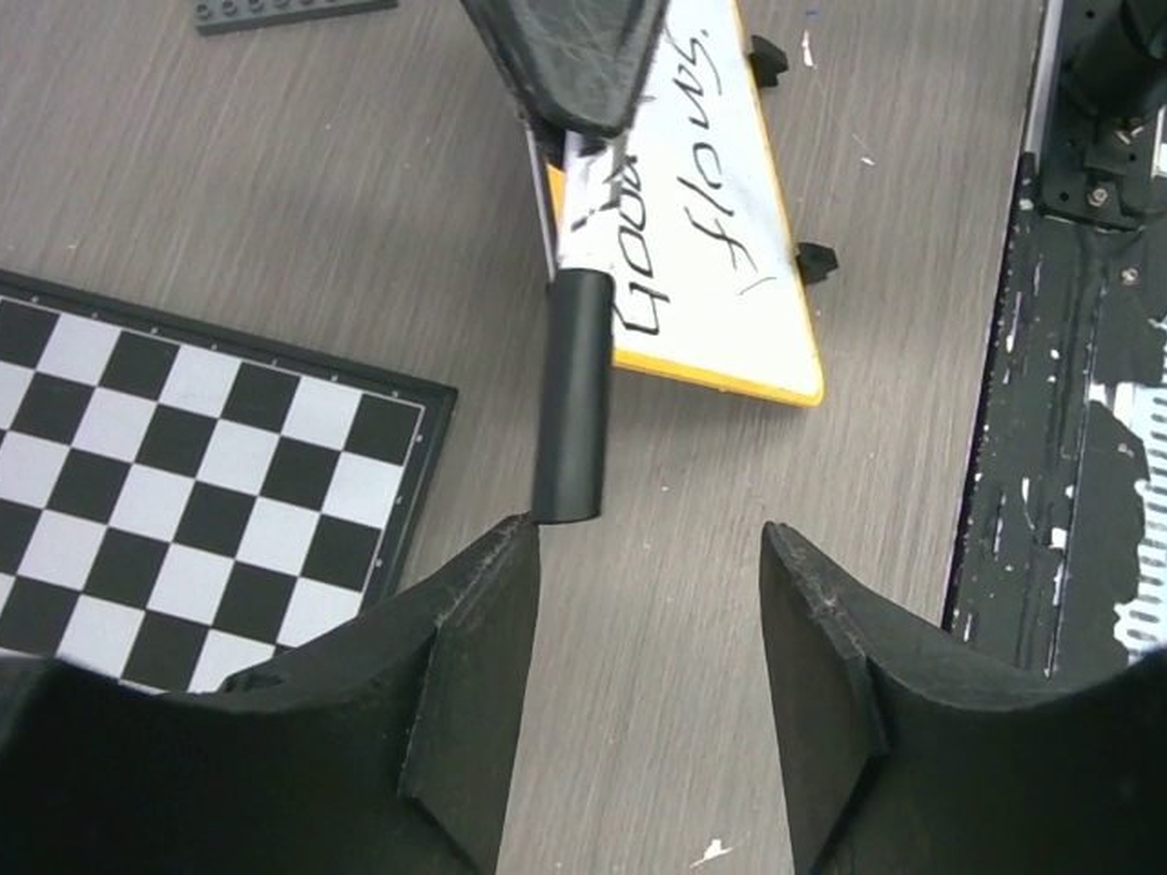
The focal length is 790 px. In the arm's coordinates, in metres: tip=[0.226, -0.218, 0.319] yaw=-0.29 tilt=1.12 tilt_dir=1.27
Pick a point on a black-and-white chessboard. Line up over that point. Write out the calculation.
Black-and-white chessboard: pixel (157, 473)
Going straight down, the gripper lands at: (643, 603)
Gap right in the picture ≈ -0.265 m
Gap up in the picture ≈ 0.069 m
Picture right, in the arm's axes = (cos(yaw), sin(yaw)) = (cos(-0.29), sin(-0.29)) = (0.958, -0.286)
Picture up, in the arm's axes = (-sin(yaw), cos(yaw)) = (0.286, 0.958)
Move = gap right * picture right + gap up * picture up = -0.265 * (0.958, -0.286) + 0.069 * (0.286, 0.958) = (-0.234, 0.142) m
New position = tip + move = (0.226, -0.218) + (-0.234, 0.142) = (-0.008, -0.076) m
Length of the move = sqrt((-0.234)^2 + 0.142^2) = 0.274 m
Lined up before moving (within 0.02 m)? 0.274 >= 0.02, so no
